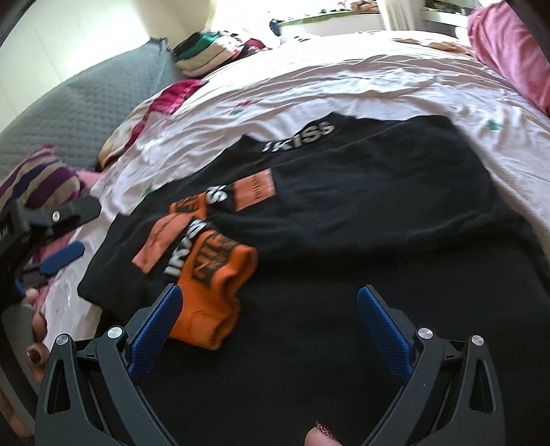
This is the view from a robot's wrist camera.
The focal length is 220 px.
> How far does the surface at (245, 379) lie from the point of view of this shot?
10.5 cm
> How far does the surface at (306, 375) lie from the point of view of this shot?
9.9 cm
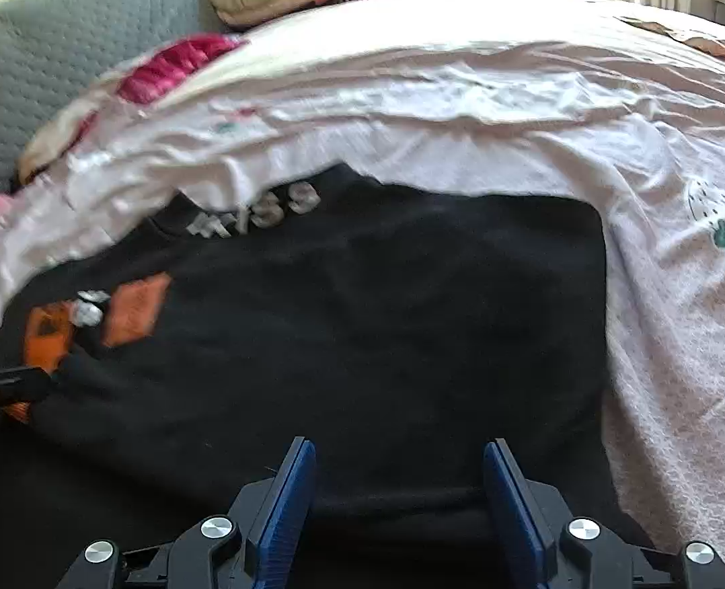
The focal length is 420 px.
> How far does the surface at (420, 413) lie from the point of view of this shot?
13.2 cm
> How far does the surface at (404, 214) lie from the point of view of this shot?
21.0 cm
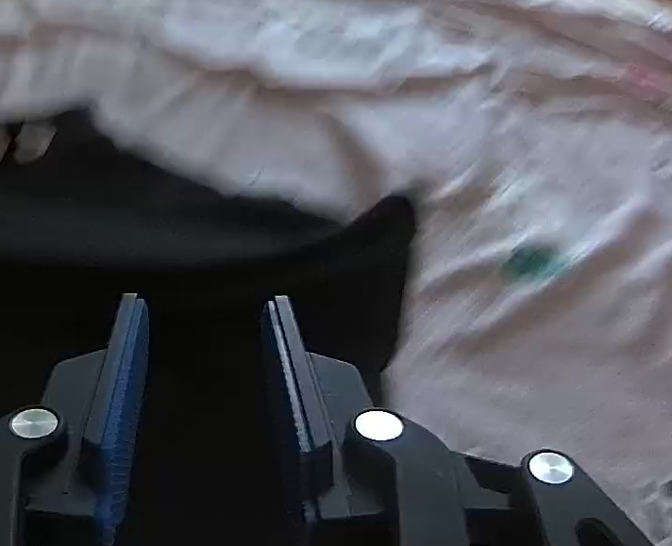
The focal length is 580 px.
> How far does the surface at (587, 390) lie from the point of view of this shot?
21.7 cm
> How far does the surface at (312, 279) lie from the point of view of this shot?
19.5 cm
